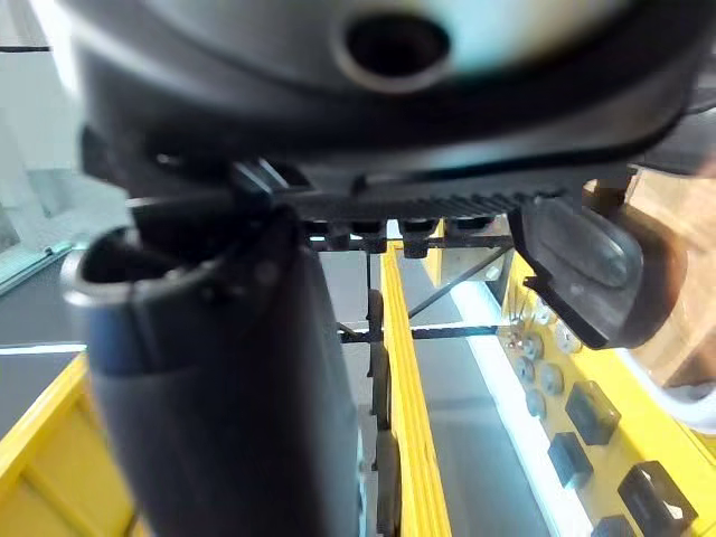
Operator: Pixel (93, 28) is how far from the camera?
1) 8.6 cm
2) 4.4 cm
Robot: 2
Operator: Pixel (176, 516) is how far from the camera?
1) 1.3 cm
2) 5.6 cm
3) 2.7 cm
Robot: 2
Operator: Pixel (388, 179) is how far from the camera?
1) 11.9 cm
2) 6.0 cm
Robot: 2
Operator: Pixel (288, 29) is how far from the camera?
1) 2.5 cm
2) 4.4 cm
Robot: 2
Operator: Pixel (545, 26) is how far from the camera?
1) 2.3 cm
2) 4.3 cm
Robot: 2
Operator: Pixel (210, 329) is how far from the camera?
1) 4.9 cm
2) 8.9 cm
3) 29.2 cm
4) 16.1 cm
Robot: 1
